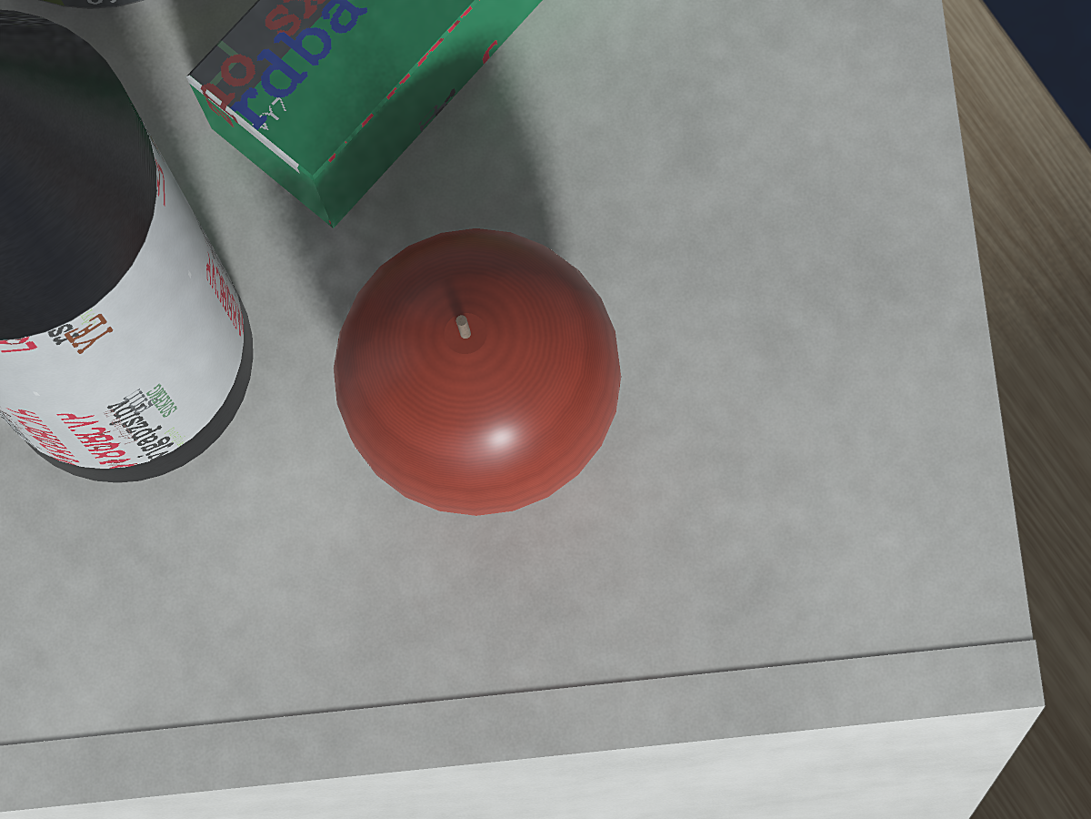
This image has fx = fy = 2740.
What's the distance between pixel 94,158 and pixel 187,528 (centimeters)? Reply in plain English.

Approximately 16 centimetres.

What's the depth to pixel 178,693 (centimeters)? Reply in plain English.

69 centimetres.

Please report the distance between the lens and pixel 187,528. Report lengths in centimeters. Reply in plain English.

I'd estimate 70 centimetres.

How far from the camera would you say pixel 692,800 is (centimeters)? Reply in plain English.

Somewhere near 78 centimetres.

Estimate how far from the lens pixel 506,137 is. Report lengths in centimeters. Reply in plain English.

72 centimetres, roughly.

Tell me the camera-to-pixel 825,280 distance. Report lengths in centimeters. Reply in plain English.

70 centimetres from the camera.

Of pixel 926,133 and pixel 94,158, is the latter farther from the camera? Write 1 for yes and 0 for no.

0

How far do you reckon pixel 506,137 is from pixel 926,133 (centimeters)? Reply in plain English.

approx 11 centimetres

